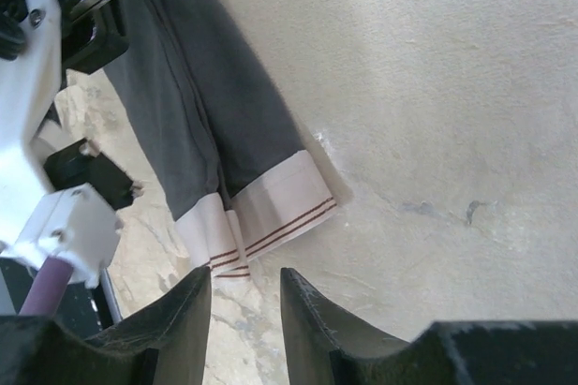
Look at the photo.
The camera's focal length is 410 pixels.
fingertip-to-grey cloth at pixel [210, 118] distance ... 0.105m.
